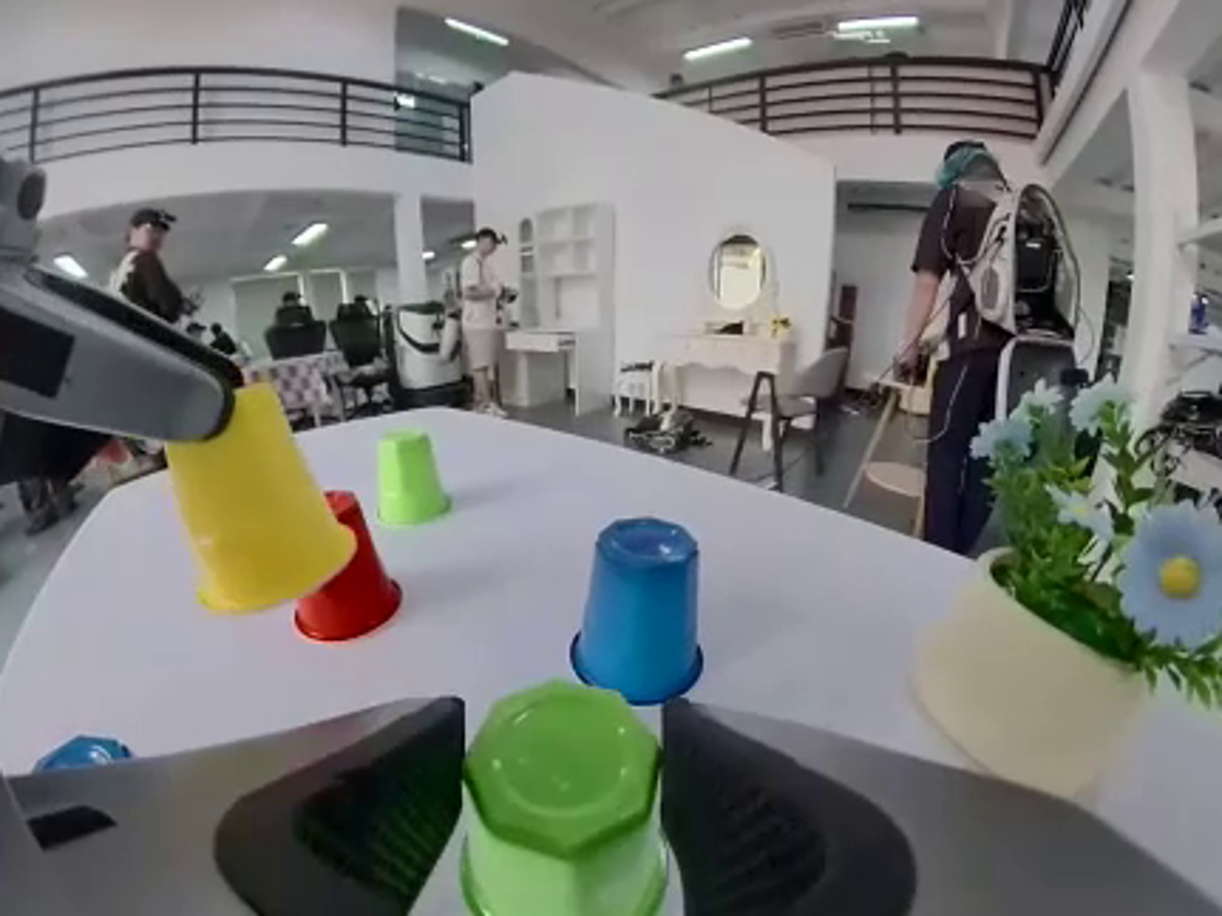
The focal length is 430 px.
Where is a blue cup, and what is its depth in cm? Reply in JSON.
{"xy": [639, 645], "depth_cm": 19.7}
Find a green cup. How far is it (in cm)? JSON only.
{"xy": [412, 497], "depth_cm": 39.0}
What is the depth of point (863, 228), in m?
4.18
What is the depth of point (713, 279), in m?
3.40
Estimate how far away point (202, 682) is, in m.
0.21
